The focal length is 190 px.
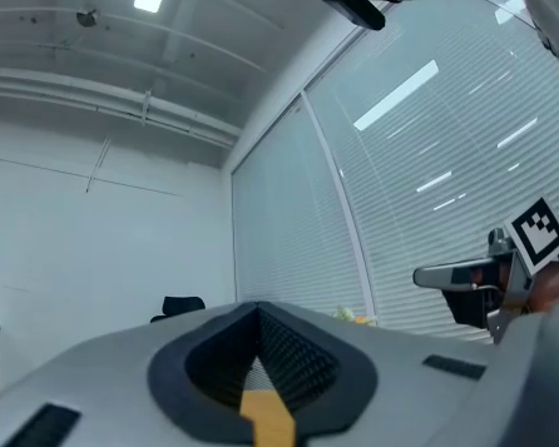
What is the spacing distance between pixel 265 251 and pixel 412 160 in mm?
949

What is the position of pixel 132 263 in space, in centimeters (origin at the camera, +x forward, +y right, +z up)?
(119.3, -112.6, -33.3)

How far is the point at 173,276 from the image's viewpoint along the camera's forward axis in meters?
1.374

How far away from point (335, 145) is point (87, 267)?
182.8 centimetres

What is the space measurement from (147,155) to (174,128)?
421 mm

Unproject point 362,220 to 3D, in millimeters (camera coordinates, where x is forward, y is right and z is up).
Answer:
(768, 347, 8)

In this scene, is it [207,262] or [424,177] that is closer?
[424,177]

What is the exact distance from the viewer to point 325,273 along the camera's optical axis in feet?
2.863

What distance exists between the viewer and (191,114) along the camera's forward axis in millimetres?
1419

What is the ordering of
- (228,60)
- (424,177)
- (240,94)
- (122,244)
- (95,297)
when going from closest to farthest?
1. (424,177)
2. (95,297)
3. (122,244)
4. (228,60)
5. (240,94)

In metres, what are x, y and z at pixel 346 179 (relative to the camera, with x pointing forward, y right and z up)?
(0.845, 0.311, 0.198)

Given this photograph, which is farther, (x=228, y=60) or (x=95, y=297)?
(x=228, y=60)

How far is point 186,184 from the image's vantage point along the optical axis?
1.740m

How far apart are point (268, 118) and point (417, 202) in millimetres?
1258

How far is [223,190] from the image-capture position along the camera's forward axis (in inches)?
75.59

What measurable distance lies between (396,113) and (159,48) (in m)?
2.418

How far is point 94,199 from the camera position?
1.116 metres

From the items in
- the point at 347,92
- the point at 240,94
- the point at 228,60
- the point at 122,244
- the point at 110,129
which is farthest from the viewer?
the point at 240,94

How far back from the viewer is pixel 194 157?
193.2 centimetres

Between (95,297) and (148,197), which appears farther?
(148,197)

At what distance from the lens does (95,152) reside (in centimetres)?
120.6

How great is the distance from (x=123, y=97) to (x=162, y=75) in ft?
2.654

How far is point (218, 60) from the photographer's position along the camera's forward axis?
1.667m
